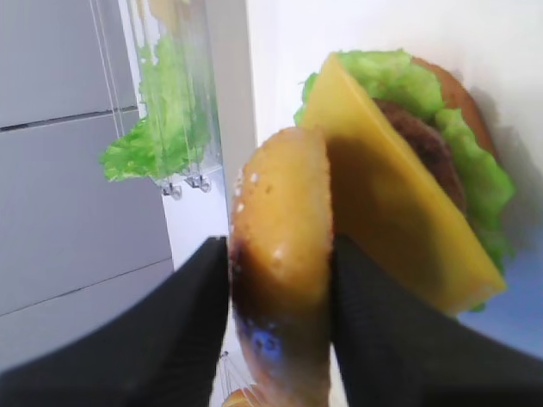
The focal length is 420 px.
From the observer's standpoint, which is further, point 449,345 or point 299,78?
point 299,78

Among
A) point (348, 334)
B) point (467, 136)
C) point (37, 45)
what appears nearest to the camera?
point (348, 334)

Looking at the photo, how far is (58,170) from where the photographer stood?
0.83m

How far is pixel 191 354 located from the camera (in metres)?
0.08

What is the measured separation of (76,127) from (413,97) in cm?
80.1

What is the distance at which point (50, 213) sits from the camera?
862 millimetres

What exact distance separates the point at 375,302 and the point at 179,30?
0.839 ft

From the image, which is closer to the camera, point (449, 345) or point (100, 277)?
point (449, 345)

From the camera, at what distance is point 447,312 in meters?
0.13

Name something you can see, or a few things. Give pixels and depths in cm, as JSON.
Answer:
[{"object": "square orange-yellow cheese", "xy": [391, 212], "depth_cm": 13.9}, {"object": "dark patty", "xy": [421, 144], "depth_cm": 13.5}, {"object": "frilly lettuce", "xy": [477, 169], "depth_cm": 13.7}]

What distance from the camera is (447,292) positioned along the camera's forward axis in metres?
0.13

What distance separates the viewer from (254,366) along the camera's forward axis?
0.12m

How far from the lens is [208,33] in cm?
27.8

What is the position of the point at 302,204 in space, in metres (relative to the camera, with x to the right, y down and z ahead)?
(0.008, 0.000, 0.107)

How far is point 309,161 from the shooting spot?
0.11 m

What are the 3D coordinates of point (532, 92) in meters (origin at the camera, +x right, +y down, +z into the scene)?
(0.084, -0.036, 0.135)

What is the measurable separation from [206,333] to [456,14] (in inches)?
5.40

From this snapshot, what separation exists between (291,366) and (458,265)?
57 millimetres
